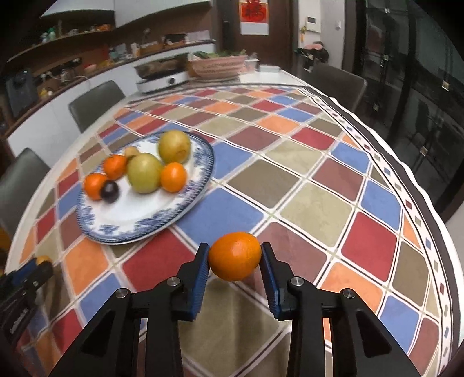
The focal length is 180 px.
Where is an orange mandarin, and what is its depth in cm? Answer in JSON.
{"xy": [235, 256], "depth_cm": 9.6}
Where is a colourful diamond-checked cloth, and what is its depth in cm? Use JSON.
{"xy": [290, 174], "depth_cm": 21.7}
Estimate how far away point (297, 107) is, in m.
0.382
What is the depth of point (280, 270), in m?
0.082
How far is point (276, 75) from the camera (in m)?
0.712
